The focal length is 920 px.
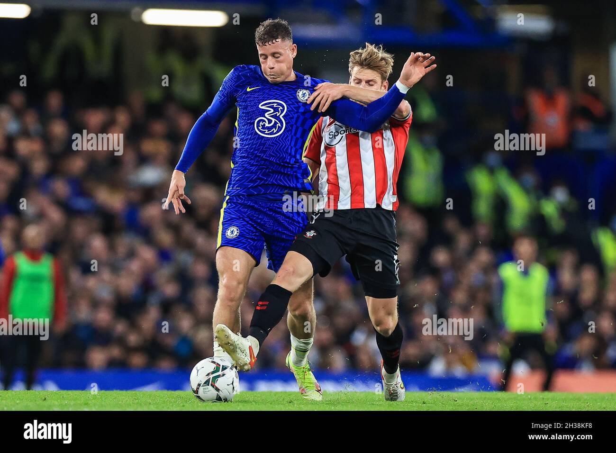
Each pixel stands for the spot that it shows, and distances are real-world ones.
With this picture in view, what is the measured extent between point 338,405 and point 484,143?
973 centimetres

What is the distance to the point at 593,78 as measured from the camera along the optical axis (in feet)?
58.3

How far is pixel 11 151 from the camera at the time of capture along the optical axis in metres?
12.1

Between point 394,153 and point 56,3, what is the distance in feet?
31.1

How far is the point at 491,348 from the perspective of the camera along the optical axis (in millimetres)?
11516

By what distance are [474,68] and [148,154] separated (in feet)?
19.6

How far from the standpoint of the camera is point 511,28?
1722 cm

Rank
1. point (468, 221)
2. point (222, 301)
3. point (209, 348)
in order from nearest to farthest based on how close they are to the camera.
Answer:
point (222, 301)
point (209, 348)
point (468, 221)

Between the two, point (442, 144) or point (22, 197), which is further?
point (442, 144)

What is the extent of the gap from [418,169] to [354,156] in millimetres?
7957

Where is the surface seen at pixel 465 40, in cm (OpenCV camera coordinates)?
(249, -295, 1461)

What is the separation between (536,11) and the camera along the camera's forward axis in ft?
59.1

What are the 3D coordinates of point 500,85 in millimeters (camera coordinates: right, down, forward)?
(3248, -2377, 15570)

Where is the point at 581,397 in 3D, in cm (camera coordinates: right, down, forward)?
(209, 131, 704)

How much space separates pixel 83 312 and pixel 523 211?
22.1ft

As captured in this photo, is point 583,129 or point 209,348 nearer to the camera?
point 209,348

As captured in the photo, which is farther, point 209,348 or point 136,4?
point 136,4

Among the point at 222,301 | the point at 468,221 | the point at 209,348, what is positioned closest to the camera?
the point at 222,301

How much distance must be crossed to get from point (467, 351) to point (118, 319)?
14.0ft

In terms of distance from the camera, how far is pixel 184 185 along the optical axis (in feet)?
19.5

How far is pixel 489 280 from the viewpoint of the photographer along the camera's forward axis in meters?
12.4

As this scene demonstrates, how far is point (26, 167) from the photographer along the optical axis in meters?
12.0

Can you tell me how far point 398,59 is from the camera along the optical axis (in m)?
13.6
